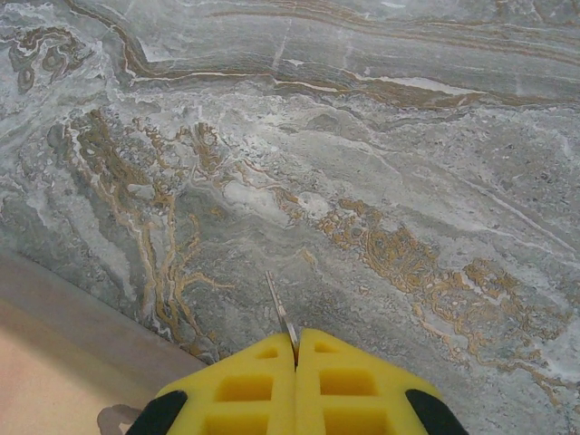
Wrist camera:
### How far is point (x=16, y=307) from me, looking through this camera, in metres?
0.163

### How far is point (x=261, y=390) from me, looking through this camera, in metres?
0.073

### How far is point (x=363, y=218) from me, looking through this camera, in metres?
0.180

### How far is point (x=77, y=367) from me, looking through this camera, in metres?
0.153

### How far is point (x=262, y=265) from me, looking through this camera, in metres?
0.177

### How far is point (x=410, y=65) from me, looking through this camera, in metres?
0.202

